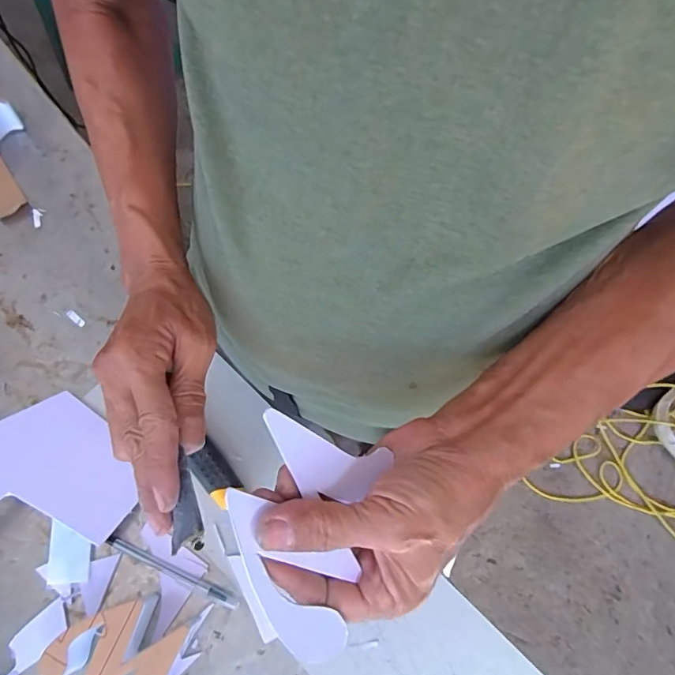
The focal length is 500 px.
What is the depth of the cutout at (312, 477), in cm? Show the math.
Edge pixels: (269, 409), (323, 662)
Physical size ≈ 12.9 cm
Size in pixels = √((323 - 269)² + (662 - 409)²) = 259 px
Distance = focal length · physical size / size in pixels = 500 · 12.9 / 259 = 24.9 cm
